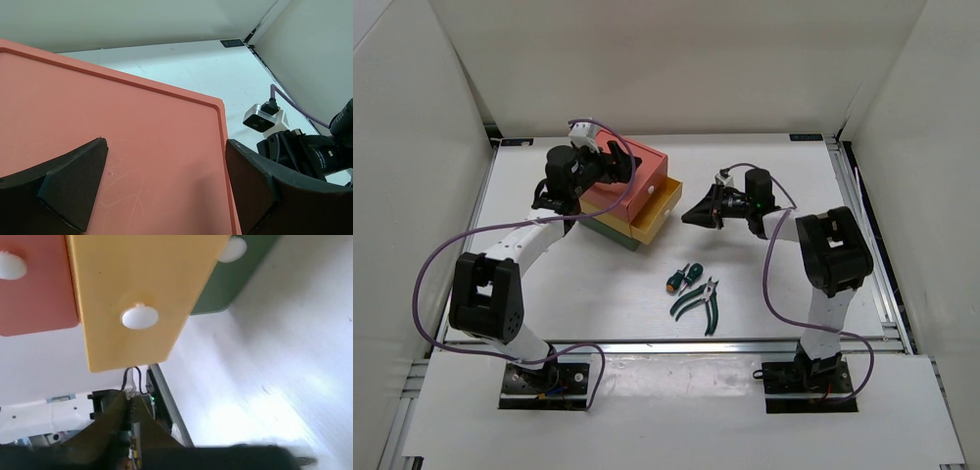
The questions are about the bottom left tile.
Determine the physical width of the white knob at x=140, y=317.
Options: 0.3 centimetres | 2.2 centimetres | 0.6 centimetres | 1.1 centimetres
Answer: 2.2 centimetres
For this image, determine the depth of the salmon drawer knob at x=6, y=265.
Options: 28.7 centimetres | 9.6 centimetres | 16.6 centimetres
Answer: 16.6 centimetres
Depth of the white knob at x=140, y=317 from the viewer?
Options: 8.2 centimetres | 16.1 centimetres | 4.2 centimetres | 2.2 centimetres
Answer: 16.1 centimetres
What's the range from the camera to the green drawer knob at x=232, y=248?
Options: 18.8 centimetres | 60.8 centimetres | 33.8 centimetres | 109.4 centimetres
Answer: 18.8 centimetres
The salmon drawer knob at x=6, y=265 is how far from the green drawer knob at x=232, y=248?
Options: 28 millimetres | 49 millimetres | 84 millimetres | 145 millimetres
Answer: 145 millimetres
